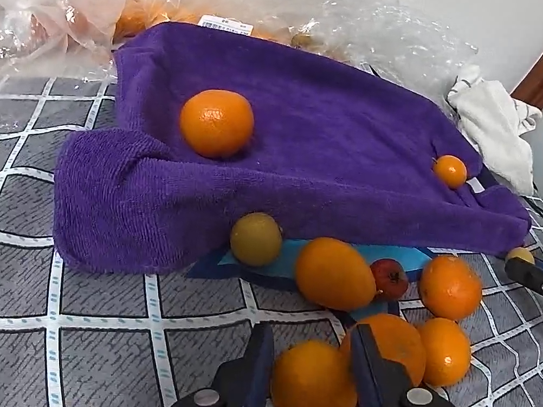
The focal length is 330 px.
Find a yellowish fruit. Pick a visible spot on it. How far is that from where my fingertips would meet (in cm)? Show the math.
Where the fingertips would meet: at (312, 336), depth ≈ 13.1 cm
Yellowish fruit: at (255, 236), depth ≈ 14.4 cm
Ahead = object depth − fingertip depth = 14.4 − 13.1 = 1.3 cm
Right of the fingertips ≈ -2.5 cm
Down from the fingertips ≈ -4.0 cm
Total distance = √(ahead² + right² + down²) = √(1.3² + (-2.5)² + (-4.0)²) = 4.9 cm
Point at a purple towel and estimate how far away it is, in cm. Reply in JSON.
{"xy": [342, 150], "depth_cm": 25.5}
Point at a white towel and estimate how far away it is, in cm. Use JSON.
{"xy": [493, 118], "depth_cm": 39.3}
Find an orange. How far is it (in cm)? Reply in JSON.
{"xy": [312, 390], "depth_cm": 10.4}
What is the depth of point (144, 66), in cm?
16.3
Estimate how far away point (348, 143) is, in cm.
26.8
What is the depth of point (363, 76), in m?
0.327
